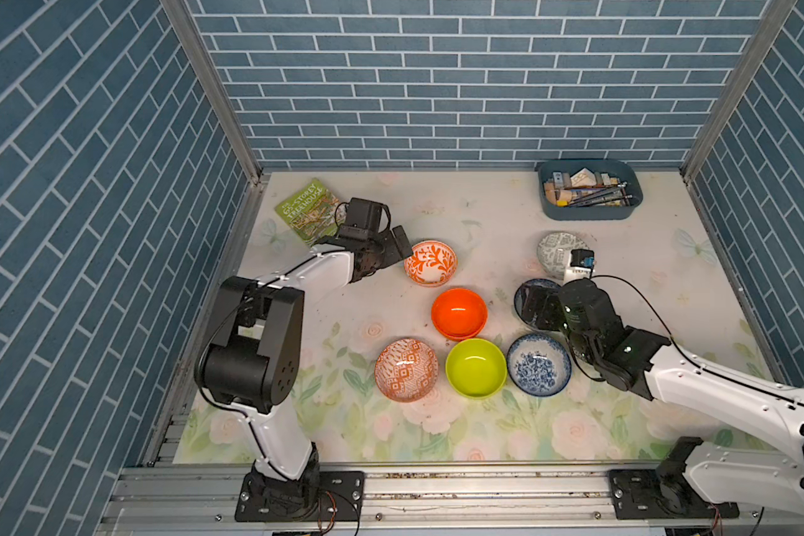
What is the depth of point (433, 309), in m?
0.93
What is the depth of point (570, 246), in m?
1.04
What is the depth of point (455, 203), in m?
1.16
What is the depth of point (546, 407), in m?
0.85
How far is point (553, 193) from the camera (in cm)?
115.3
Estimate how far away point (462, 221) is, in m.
1.13
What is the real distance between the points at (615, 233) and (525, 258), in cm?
24.0
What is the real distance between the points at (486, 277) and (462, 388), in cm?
26.3
